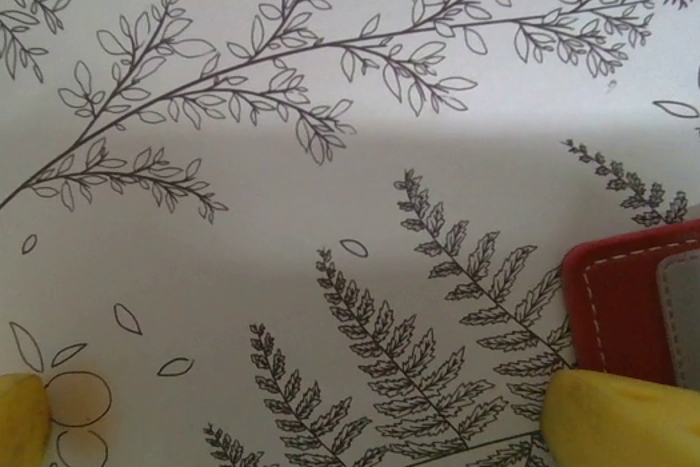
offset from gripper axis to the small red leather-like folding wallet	5.7 cm right, 2.0 cm up
